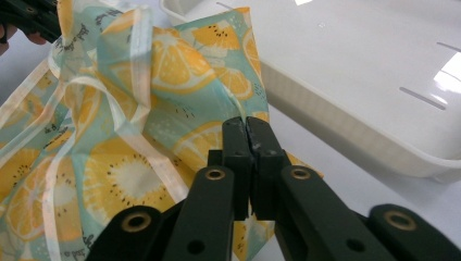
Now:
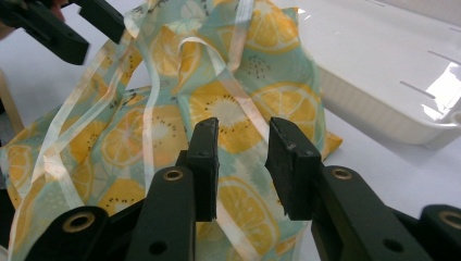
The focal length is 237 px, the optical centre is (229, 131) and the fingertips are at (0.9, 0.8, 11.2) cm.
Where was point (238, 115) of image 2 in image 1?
[151, 182]
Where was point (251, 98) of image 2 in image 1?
[171, 155]
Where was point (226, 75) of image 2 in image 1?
[128, 129]
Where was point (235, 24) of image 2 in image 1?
[131, 59]
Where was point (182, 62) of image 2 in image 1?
[81, 108]
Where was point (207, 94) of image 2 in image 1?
[110, 153]
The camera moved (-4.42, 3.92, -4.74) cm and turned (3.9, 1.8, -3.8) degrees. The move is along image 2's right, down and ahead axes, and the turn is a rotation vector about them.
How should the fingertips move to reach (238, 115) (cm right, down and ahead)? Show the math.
Match in image 1: (151, 182)
Lens distortion: small
Without the rotation = (151, 182) rotated by (-3.9, -1.8, 3.8) degrees = (137, 194)
Parallax in x = 137 - 238 = -101 px
Pixels from centre = 137 - 229 = -92 px
Depth = (focal length × move right - pixels from centre × move ahead) / parallax = (237 × (-4.42) - (-92) × (-4.74)) / (-101) = (-1047.54 - 436.08) / (-101) = -1483.62 / (-101) = 14.7 cm
Right of the camera = (x - centre x) × depth / focal length = (238 - 229) × 14.7 / 237 = 0.6 cm
Down from the camera = (y - centre y) × depth / focal length = (115 - 131) × 14.7 / 237 = -1.0 cm
From the fingertips = (right, down, depth) - fingertips = (0.6, -1.0, 14.7) - (0.9, 0.8, 11.2) = (-0.3, -1.8, 3.5) cm
If I closed now, would that point be between the fingertips? no
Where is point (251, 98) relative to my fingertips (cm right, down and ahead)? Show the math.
Match in image 1: (171, 155)
Lens distortion: small
Without the rotation = (171, 155) rotated by (-3.9, -1.8, 3.8) degrees = (160, 167)
Parallax in x = 160 - 251 = -91 px
Pixels from centre = 160 - 229 = -69 px
Depth = (focal length × move right - pixels from centre × move ahead) / parallax = (237 × (-4.42) - (-69) × (-4.74)) / (-91) = (-1047.54 - 327.06) / (-91) = -1374.6 / (-91) = 15.1 cm
Right of the camera = (x - centre x) × depth / focal length = (251 - 229) × 15.1 / 237 = 1.4 cm
Down from the camera = (y - centre y) × depth / focal length = (98 - 131) × 15.1 / 237 = -2.1 cm
From the fingertips = (right, down, depth) - fingertips = (1.4, -2.1, 15.1) - (0.9, 0.8, 11.2) = (0.5, -2.9, 3.9) cm
If I closed now, would that point be between the fingertips? no
